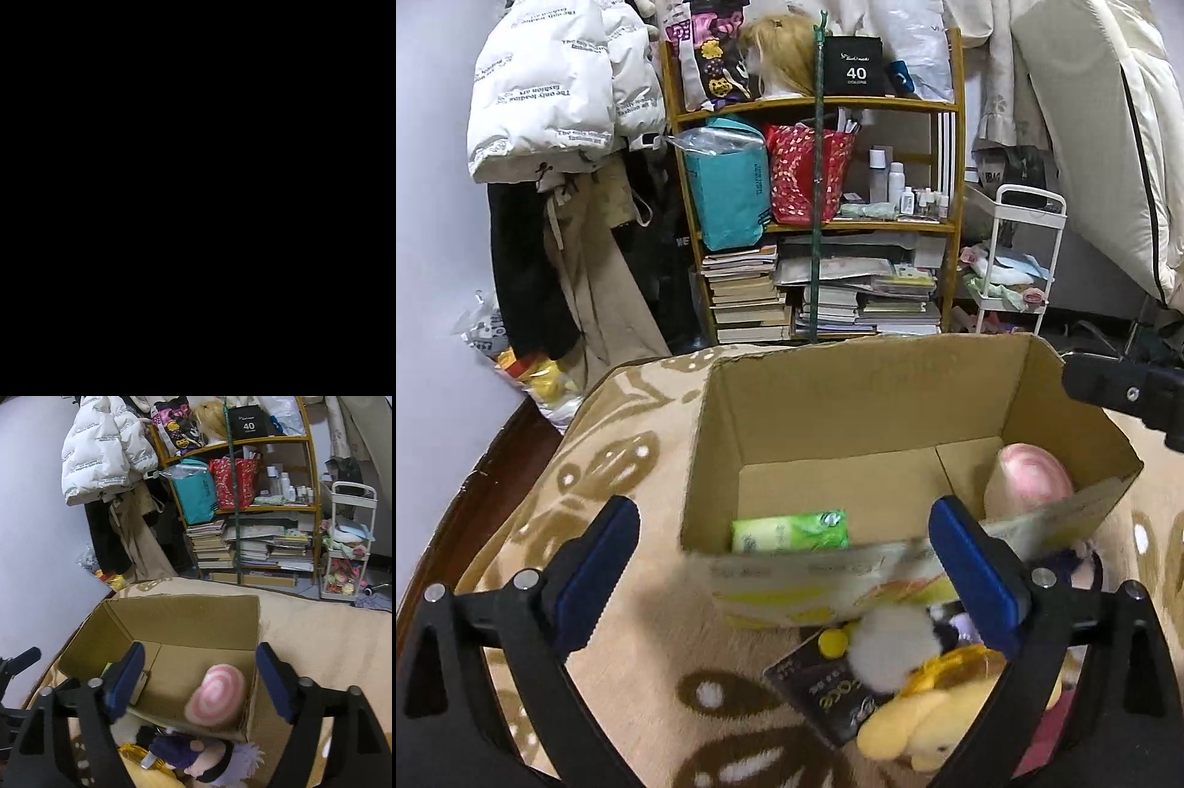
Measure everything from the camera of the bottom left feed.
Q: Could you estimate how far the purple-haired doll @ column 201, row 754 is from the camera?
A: I'd estimate 12.6 cm.
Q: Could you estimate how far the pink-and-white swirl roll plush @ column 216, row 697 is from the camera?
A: I'd estimate 16.2 cm.
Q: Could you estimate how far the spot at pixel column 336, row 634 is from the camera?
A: I'd estimate 23.4 cm.
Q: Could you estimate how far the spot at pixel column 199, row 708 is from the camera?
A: I'd estimate 15.8 cm.
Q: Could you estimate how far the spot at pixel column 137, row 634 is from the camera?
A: I'd estimate 32.6 cm.
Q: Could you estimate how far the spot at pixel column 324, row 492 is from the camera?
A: I'd estimate 59.9 cm.
